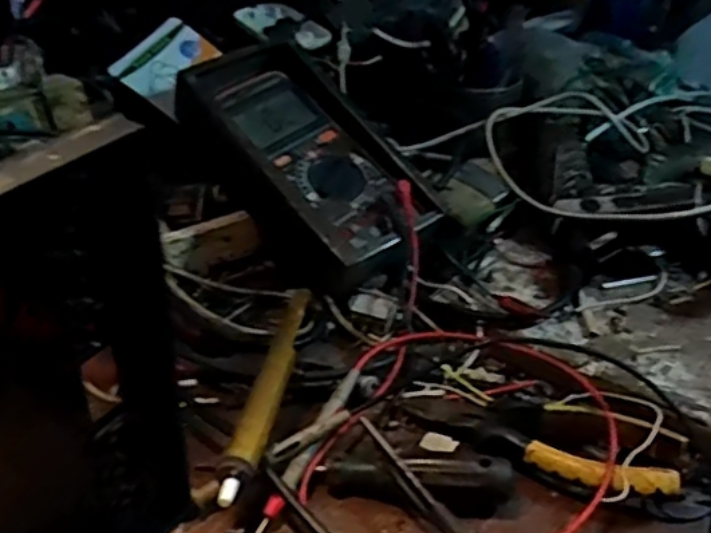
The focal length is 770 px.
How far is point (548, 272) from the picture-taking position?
1.863ft

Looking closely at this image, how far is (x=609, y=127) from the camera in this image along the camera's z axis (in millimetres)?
676

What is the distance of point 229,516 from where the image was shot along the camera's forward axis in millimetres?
404

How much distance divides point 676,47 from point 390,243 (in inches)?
20.02

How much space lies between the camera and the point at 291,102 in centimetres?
61.1

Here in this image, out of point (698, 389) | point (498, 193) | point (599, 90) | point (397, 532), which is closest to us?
point (397, 532)

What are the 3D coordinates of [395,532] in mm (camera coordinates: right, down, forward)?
(21, 139, 400)

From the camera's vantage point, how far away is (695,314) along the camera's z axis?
524 mm

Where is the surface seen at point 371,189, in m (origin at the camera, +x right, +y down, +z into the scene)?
(0.012, -0.057, 0.577)

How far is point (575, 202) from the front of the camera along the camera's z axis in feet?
1.924

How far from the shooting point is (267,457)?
40.8 centimetres

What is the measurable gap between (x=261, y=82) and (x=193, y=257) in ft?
0.486

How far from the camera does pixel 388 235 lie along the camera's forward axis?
0.545 meters

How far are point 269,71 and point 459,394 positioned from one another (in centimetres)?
29.8

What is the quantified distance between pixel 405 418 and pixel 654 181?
27.8cm

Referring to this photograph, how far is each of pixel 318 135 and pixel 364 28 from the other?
0.775ft

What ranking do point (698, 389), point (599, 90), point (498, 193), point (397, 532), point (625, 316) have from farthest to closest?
point (599, 90), point (498, 193), point (625, 316), point (698, 389), point (397, 532)

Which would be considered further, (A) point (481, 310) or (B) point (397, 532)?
(A) point (481, 310)

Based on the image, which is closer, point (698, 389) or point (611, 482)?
point (611, 482)

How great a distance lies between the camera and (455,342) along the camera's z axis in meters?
0.510

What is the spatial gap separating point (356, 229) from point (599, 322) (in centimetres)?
17.8

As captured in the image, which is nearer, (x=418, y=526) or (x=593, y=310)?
(x=418, y=526)

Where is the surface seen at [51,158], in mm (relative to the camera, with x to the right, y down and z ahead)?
(-86, -31, 220)
